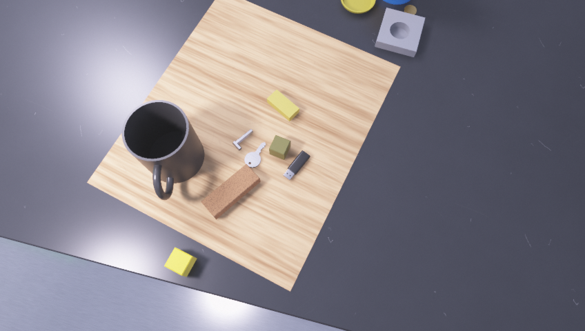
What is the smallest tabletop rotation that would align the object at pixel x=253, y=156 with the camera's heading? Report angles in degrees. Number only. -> 15
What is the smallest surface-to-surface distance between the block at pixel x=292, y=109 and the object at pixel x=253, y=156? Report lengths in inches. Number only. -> 2.0
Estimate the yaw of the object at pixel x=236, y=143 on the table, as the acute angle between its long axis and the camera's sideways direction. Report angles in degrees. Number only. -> 42
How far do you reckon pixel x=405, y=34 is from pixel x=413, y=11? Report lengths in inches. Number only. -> 2.0
